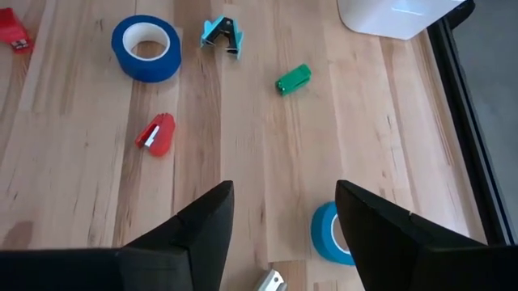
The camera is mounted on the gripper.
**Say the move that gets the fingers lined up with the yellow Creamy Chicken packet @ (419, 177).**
I'd need a view that shows the yellow Creamy Chicken packet, and this one doesn't.

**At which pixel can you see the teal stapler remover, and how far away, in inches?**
(222, 32), 11.4 in

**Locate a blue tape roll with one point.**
(146, 48)

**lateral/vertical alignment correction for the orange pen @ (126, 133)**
I don't see an orange pen.

